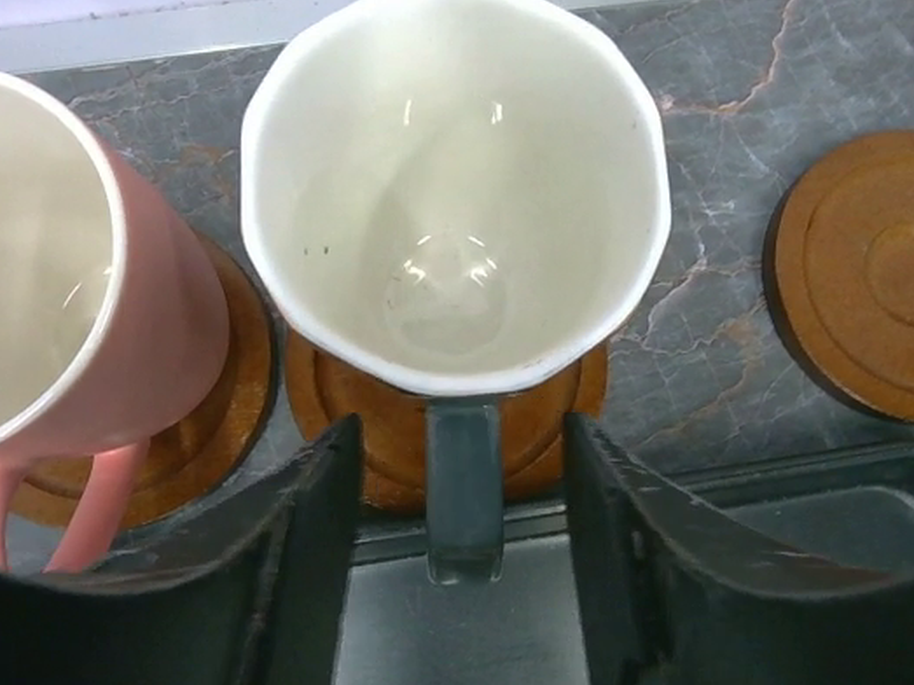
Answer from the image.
If the bare coaster at (906, 275) gets towed away from the middle of the image, which side goes first, right or left? Answer: right
For a narrow frame that holds only half the photo, left or right, which half should go in so the pink mug is included? Answer: left
